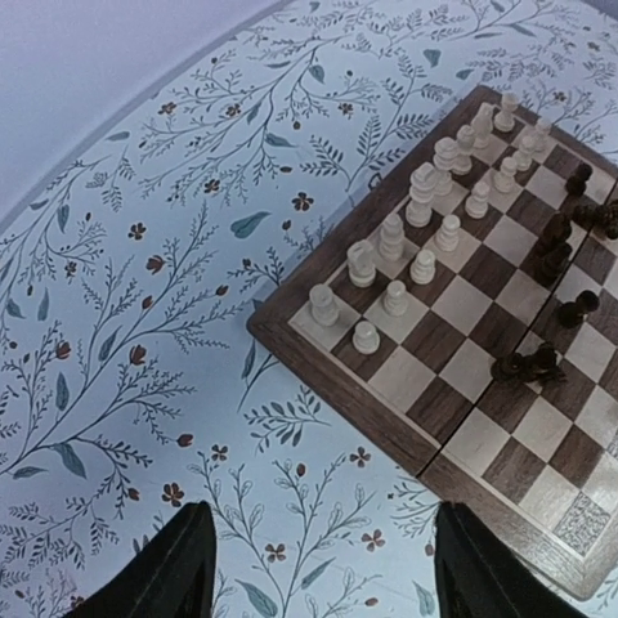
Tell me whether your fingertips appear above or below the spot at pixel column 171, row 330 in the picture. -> Below
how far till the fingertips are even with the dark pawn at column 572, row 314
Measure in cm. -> Approx. 15.5 cm
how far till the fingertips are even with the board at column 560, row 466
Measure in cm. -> Approx. 9.9 cm
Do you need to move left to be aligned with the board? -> Nope
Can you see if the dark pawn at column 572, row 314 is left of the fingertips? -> Nope
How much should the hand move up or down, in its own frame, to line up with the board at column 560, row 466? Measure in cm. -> Down by 9.8 cm
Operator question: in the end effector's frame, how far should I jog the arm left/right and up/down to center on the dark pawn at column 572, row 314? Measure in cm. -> Right by 15.4 cm and down by 2.5 cm
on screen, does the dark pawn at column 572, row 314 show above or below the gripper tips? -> Above
